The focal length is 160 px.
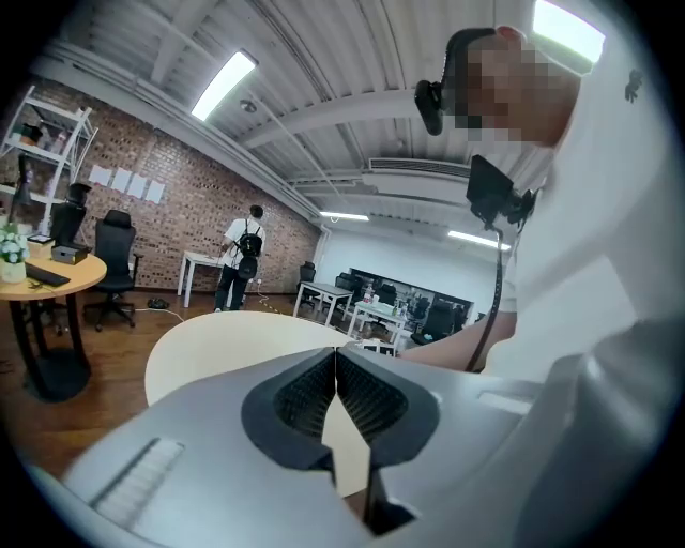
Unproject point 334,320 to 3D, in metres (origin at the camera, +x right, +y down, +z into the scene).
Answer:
(-0.108, 0.891, 2.995)

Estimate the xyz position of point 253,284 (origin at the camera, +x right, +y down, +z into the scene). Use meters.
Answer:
(-1.673, 0.205, 2.902)

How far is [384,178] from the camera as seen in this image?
165.3 centimetres

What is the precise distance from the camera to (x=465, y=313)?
2877mm

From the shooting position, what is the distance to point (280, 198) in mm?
2848

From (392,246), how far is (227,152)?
3.501 metres

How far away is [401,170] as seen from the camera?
1453 mm

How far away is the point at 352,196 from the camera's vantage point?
2495 mm

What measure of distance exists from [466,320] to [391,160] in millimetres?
3309

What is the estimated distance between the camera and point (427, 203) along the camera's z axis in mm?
2059

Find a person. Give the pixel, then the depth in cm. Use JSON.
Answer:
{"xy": [247, 268], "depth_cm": 149.2}

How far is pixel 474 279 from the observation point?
283.3cm

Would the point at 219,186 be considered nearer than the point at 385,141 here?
No

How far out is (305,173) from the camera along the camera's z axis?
93.13 inches

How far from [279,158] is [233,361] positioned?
2700mm

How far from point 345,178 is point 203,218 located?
2069 mm

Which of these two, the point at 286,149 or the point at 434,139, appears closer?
the point at 434,139

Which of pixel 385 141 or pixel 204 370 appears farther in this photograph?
pixel 385 141
